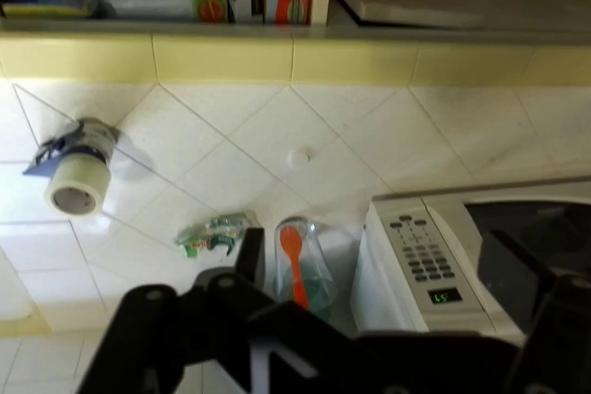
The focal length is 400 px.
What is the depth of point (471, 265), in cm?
50.9
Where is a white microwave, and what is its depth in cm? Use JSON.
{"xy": [419, 293], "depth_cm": 48.9}
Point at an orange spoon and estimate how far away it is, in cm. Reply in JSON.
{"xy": [290, 238], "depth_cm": 63.3}
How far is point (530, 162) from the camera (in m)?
0.651
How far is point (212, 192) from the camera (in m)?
0.590
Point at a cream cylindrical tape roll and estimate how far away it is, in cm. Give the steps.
Location: (76, 190)
Edges: (68, 215), (87, 154)
Size in the image = √((87 − 68)² + (215 − 154)²) = 64 px
Actual size ≈ 7.2 cm
Depth = focal length × actual size ÷ size in the image = 400 × 7.2 ÷ 64 = 45.0 cm
